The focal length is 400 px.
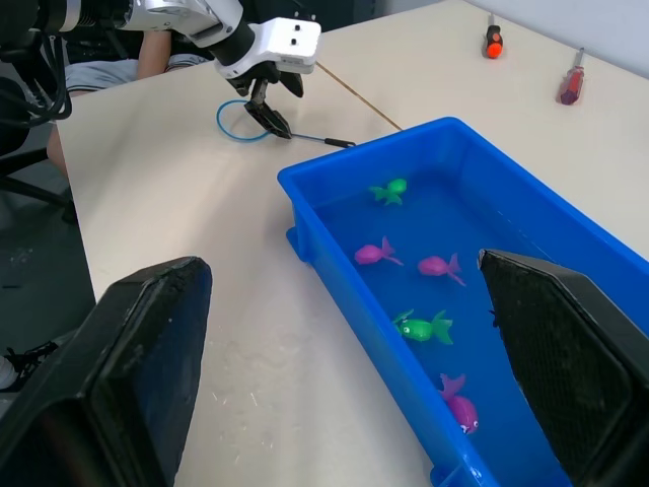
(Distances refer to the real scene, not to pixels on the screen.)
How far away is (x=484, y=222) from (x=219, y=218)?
0.889 ft

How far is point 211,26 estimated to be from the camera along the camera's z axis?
1.217 ft

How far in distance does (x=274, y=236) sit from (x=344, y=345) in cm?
13.5

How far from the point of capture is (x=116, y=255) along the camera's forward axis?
395mm

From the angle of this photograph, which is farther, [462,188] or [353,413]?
[462,188]

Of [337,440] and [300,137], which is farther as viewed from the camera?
[300,137]

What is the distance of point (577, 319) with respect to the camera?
6.3cm

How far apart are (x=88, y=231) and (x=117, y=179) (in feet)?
0.280

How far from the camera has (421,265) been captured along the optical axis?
13.74 inches

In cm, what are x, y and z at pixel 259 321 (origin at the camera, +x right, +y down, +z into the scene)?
(-5.5, 7.0, 34.2)

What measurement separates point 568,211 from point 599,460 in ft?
0.990

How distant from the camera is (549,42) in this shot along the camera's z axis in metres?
0.701

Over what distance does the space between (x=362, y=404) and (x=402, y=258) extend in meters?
0.134

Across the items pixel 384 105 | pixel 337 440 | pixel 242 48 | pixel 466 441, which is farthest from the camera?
pixel 384 105

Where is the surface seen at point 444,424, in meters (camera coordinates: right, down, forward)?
(0.064, 0.097, 0.209)

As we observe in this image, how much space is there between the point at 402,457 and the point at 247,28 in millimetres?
405

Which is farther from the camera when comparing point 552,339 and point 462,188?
point 462,188

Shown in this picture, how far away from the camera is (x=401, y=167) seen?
39.7 centimetres

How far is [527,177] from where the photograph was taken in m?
0.341

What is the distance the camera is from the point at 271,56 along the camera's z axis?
15.90 inches

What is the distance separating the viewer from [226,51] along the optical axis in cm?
39.9

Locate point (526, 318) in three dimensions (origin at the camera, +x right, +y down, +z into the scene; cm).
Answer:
(4.0, 1.5, 7.8)

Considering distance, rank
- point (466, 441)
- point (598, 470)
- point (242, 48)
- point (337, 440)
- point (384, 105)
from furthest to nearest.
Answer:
point (384, 105) → point (242, 48) → point (337, 440) → point (466, 441) → point (598, 470)
